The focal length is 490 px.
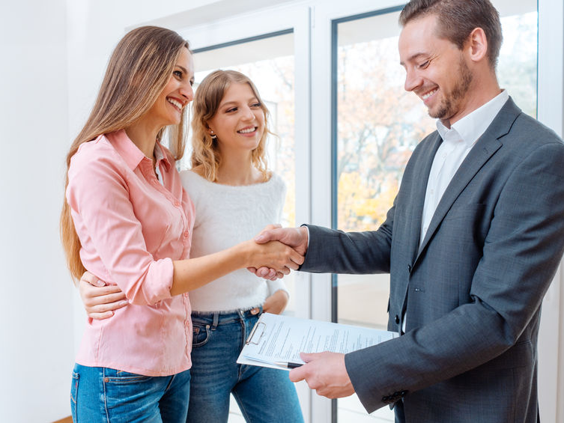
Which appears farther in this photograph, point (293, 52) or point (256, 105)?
point (293, 52)

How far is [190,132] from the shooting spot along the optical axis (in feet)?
7.10

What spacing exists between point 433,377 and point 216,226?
792 millimetres

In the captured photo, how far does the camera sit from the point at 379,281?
1887mm

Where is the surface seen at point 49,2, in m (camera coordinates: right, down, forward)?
(-1.16, -1.04, 2.43)

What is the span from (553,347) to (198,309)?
3.64 feet

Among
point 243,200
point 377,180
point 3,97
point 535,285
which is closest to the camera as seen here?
point 535,285

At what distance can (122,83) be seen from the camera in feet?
4.15

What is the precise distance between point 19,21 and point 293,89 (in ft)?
4.55

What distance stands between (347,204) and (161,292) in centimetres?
98

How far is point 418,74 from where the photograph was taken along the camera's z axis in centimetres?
119

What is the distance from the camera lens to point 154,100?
127 cm

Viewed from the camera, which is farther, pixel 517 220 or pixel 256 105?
pixel 256 105

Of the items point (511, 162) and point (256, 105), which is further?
point (256, 105)

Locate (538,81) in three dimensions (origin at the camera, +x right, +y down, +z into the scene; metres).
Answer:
(0.79, -0.40, 1.49)

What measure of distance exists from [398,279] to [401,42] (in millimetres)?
600

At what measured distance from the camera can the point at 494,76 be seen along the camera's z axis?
116cm

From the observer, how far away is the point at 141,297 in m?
1.15

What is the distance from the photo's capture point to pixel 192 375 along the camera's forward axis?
4.83 ft

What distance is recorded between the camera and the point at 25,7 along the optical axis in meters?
2.34

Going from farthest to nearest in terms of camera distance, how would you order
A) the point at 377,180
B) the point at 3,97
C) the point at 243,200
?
1. the point at 3,97
2. the point at 377,180
3. the point at 243,200

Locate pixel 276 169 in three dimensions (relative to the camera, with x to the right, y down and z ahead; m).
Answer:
(-0.02, -0.18, 2.10)

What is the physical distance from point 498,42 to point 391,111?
0.66 meters
